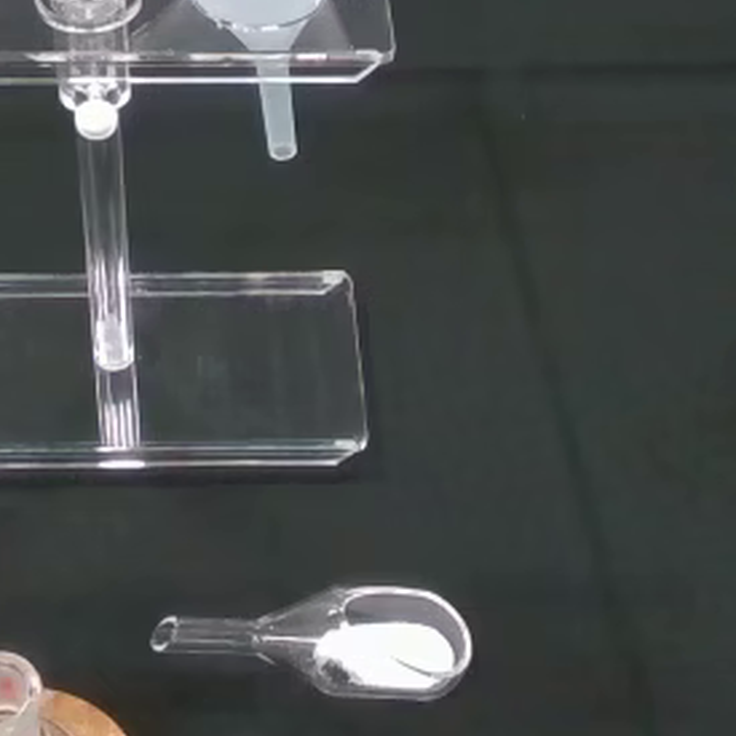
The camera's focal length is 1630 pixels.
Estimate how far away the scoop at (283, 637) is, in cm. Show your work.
Actual span ~ 10.8 cm
Opposite edges: (154, 633), (472, 645)
Apparent span = sqrt((472 - 154)**2 + (645 - 633)**2) = 318 px
Depth = focal length * actual span / apparent span = 1630 * 10.8 / 318 = 55.4 cm
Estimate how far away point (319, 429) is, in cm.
63.5
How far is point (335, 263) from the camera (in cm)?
70.6
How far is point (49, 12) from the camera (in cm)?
53.0
